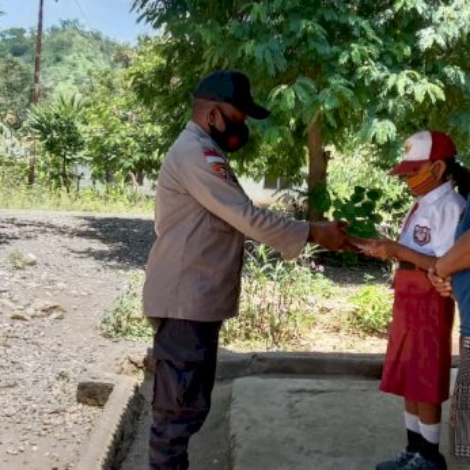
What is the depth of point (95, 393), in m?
5.11
